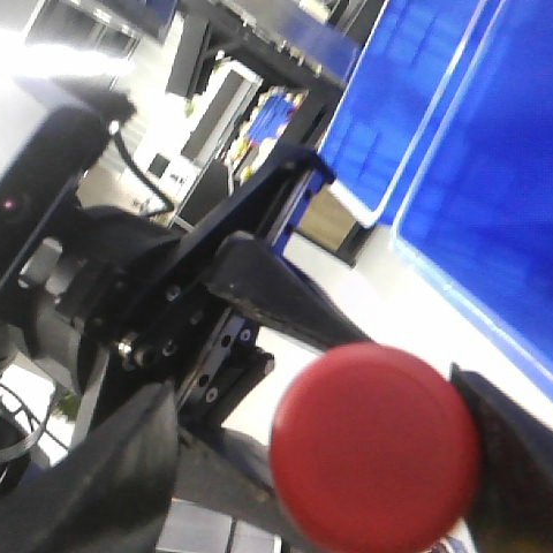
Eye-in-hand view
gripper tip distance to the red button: 1.9 cm
